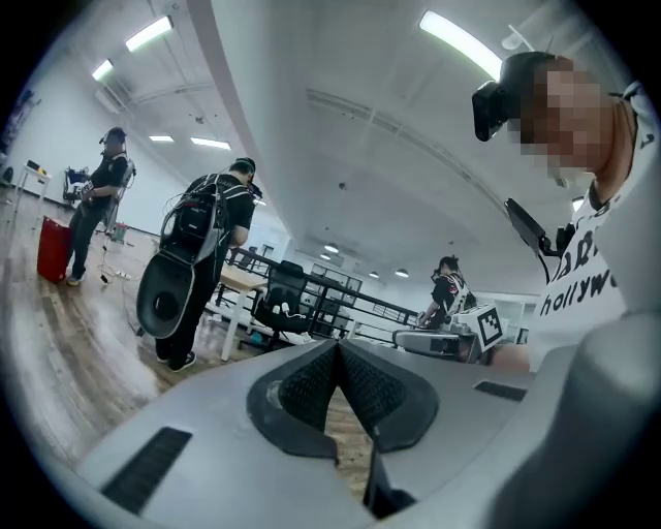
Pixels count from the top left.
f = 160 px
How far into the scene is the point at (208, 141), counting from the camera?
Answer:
2.342 m
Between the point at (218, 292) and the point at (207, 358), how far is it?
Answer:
1.311 m
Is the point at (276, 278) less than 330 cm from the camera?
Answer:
yes
